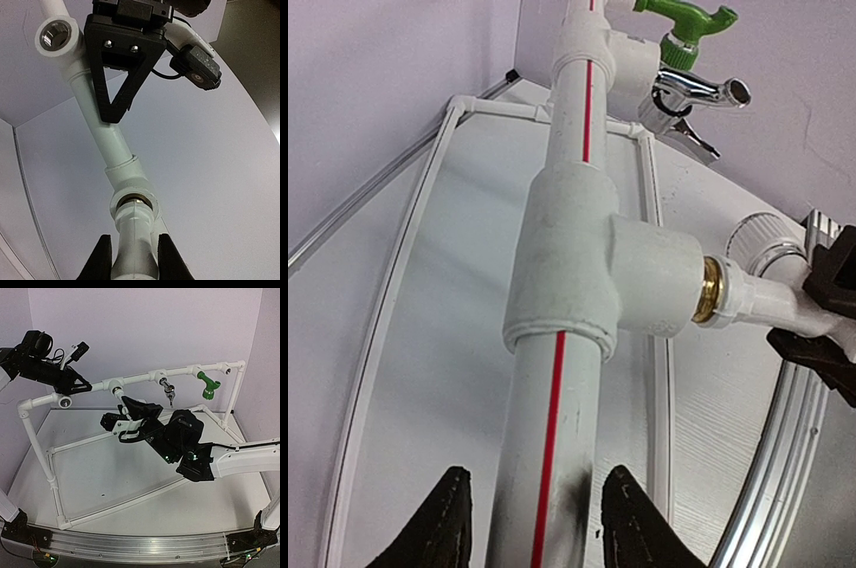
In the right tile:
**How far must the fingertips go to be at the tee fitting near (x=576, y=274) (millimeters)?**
57 mm

